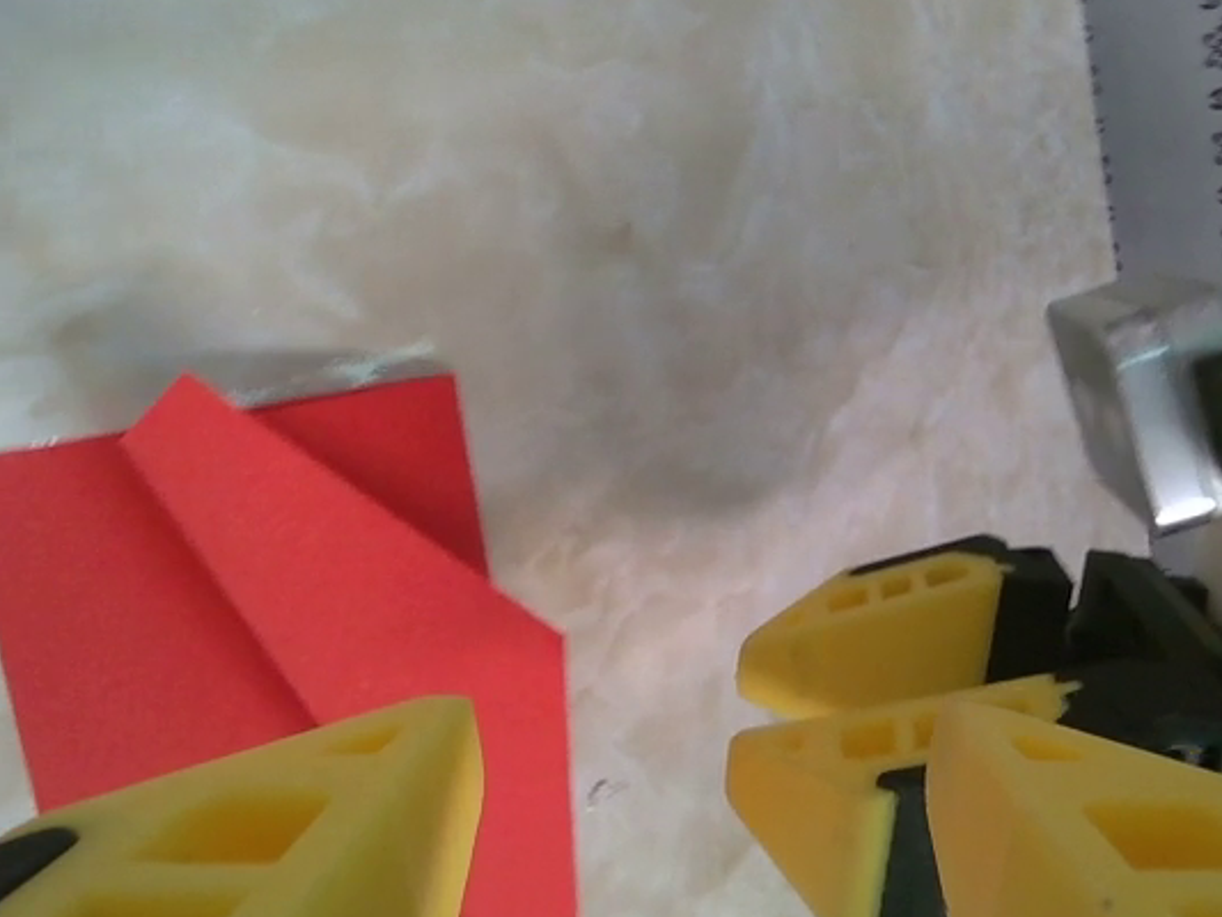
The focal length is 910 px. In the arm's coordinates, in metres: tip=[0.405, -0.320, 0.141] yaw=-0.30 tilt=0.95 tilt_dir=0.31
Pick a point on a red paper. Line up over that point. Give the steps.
Red paper: at (280, 590)
Where the gripper would land: (229, 600)
Gap right in the image: about 0.009 m
Gap up in the image: about 0.002 m
Image right, in the arm's axes = (cos(yaw), sin(yaw)) = (cos(-0.30), sin(-0.30)) = (0.955, -0.296)
Image up, in the arm's axes = (-sin(yaw), cos(yaw)) = (0.296, 0.955)
Move = gap right * image right + gap up * image up = 0.009 * (0.955, -0.296) + 0.002 * (0.296, 0.955) = (0.009, -0.001) m
New position = tip + move = (0.405, -0.320) + (0.009, -0.001) = (0.414, -0.321) m
Length of the move = sqrt(0.009^2 + (-0.001)^2) = 0.009 m
Lined up already (within 0.02 m)? 0.009 < 0.02, so yes
